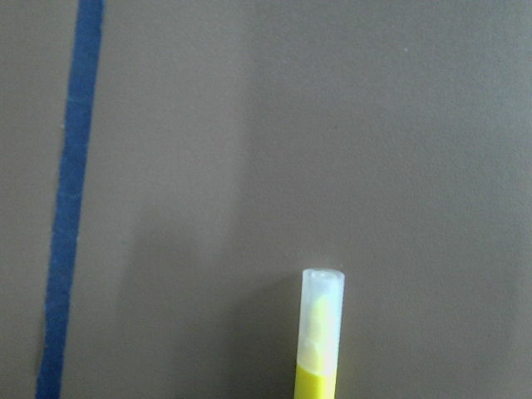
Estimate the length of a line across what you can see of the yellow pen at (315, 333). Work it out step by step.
Physical size ≈ 1.5 cm
Edge pixels: (298, 332), (339, 335)
Size in the image = √((339 - 298)² + (335 - 332)²) = 41 px
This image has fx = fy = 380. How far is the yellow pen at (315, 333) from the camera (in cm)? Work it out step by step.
Depth = focal length × physical size / size in the image = 380 × 1.5 / 41 = 13.9 cm
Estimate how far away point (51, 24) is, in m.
0.14
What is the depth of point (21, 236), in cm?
15.0
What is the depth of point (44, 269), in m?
0.15
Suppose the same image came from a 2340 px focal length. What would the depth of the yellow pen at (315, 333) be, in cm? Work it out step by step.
Depth = focal length × physical size / size in the image = 2340 × 1.5 / 41 = 85.6 cm
